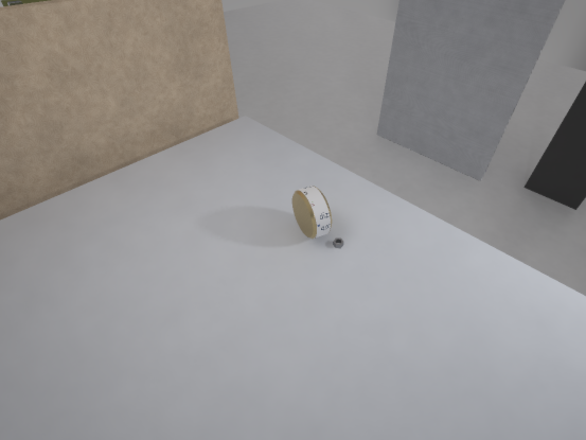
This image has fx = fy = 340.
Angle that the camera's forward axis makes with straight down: 46 deg
